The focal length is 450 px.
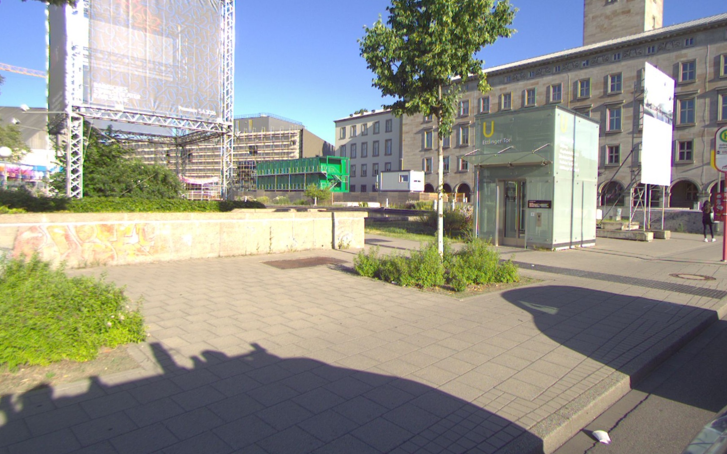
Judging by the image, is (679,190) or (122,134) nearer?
(122,134)

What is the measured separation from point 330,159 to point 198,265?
7039 centimetres

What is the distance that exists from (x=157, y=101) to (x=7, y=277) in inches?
449

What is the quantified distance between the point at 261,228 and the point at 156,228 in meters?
2.28

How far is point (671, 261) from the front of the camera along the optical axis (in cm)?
1104

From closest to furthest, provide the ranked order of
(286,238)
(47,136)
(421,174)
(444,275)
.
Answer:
1. (444,275)
2. (286,238)
3. (47,136)
4. (421,174)

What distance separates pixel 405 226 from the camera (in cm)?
1860

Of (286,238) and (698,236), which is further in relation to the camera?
(698,236)

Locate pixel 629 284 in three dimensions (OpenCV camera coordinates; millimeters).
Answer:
(4668, 961, 7888)

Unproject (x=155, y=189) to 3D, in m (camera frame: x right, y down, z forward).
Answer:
(-7.25, -1.24, 15.41)

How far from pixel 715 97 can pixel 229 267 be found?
55.6m

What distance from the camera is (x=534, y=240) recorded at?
13776 millimetres

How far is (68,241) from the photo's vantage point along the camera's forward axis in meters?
7.62

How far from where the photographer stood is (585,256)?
1168 cm

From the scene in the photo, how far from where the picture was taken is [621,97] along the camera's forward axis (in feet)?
170

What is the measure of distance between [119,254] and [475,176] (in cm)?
1103

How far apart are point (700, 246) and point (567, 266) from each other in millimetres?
9769

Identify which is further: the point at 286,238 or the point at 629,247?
the point at 629,247

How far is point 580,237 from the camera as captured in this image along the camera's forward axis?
14.5m

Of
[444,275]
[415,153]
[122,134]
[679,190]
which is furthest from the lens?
[415,153]

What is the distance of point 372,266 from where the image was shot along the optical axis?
7.99 m

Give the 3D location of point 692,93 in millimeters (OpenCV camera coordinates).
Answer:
(34999, -13638, 47062)

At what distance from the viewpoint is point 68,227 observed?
7615 mm
